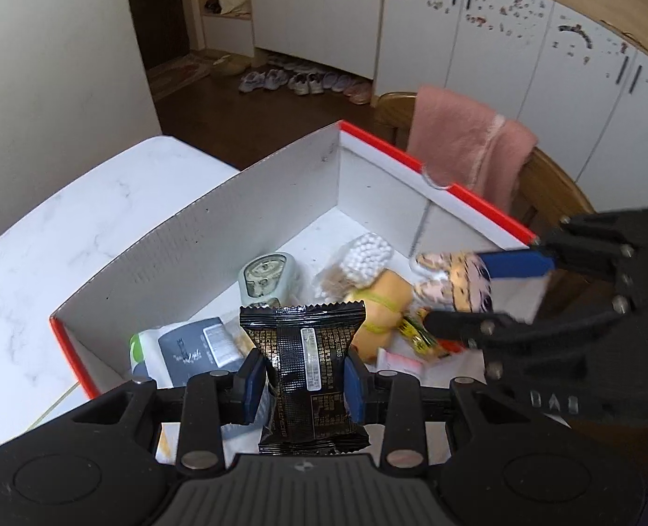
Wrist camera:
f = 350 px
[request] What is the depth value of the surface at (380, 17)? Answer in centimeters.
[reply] 148.0 centimeters.
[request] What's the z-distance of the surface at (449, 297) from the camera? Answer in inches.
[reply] 6.8 inches.
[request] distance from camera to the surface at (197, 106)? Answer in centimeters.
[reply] 196.2 centimeters.
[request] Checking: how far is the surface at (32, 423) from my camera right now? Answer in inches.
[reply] 8.3 inches.
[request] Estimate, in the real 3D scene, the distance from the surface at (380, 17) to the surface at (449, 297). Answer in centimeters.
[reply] 185.7 centimeters.
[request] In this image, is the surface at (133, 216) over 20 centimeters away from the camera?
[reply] Yes.
